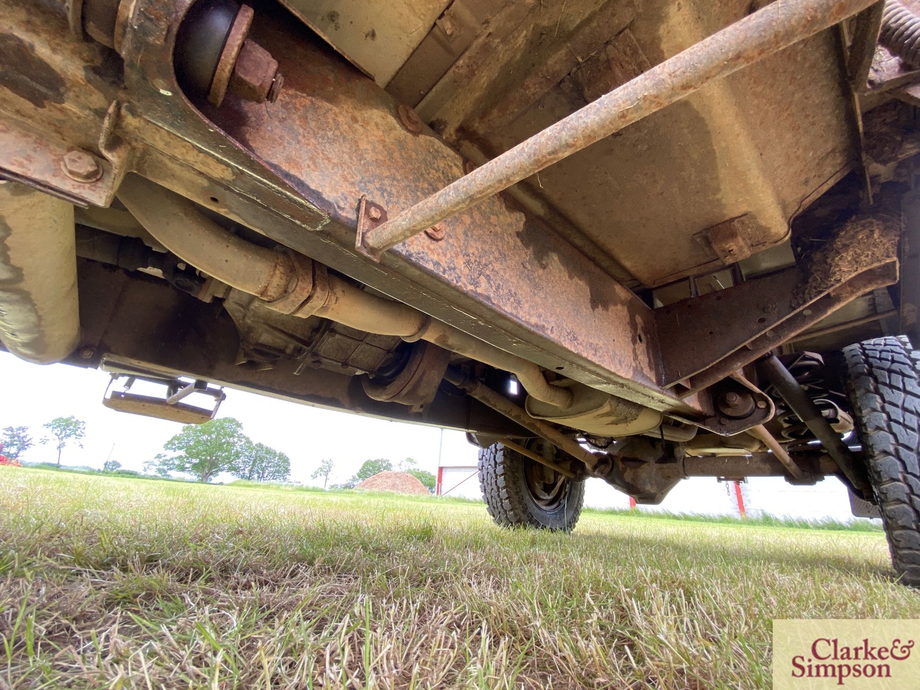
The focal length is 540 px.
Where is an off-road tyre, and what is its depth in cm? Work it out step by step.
Pixel: (520, 495)
Opposite edges: (479, 468), (575, 523)
Span in the image = sqrt((575 - 479)^2 + (523 - 468)^2) = 111 px
Physical span: about 52.1 cm
Depth = focal length * physical span / span in the image = 540 * 52.1 / 111 = 253.5 cm
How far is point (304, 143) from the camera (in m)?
0.92
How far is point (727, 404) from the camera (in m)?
1.70
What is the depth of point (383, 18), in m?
0.96
